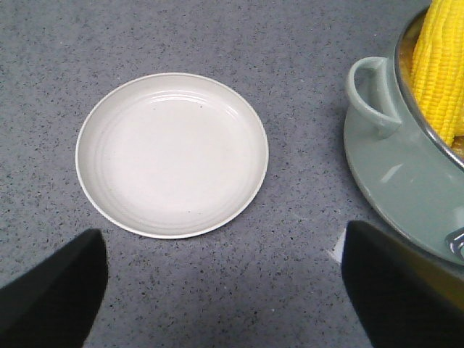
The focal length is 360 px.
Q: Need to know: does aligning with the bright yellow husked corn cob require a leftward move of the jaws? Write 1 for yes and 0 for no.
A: 0
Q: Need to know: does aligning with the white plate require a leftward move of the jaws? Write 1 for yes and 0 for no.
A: 1
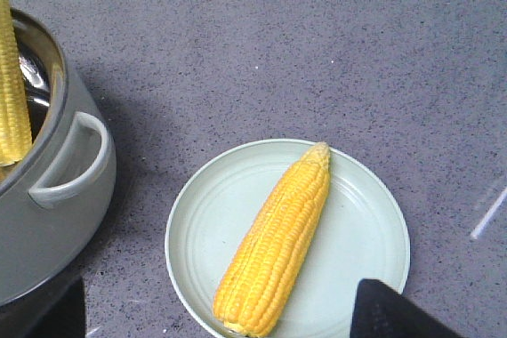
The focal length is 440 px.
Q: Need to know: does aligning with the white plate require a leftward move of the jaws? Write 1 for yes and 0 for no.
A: 0
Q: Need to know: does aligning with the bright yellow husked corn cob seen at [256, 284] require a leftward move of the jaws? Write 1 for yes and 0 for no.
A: 0
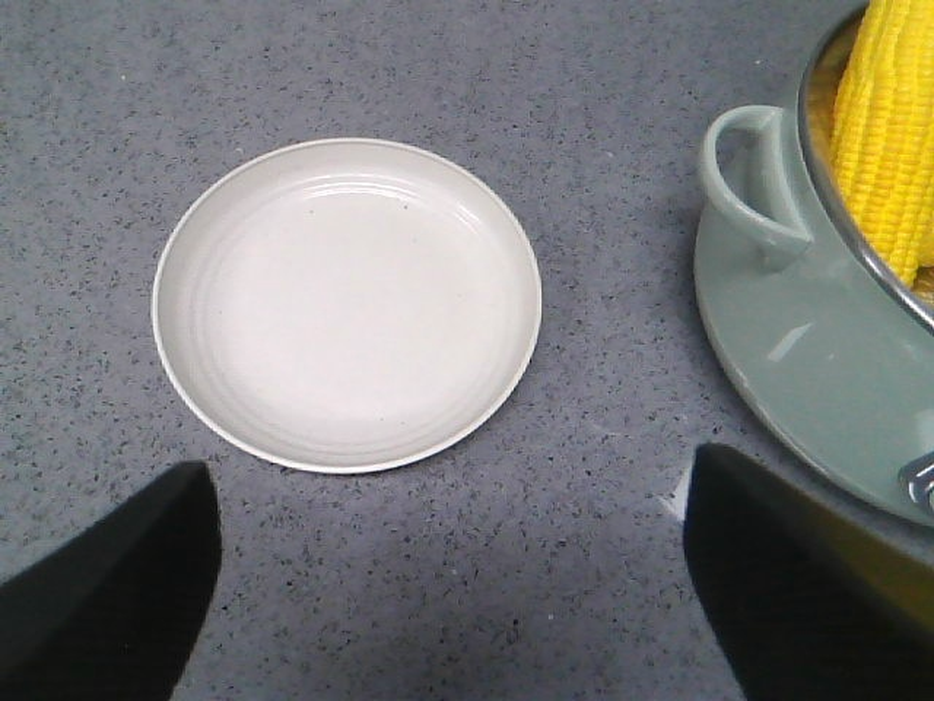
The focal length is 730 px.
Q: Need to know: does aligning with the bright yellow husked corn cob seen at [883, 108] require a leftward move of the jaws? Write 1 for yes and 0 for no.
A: 0
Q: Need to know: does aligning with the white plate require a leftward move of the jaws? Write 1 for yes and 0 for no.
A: 1
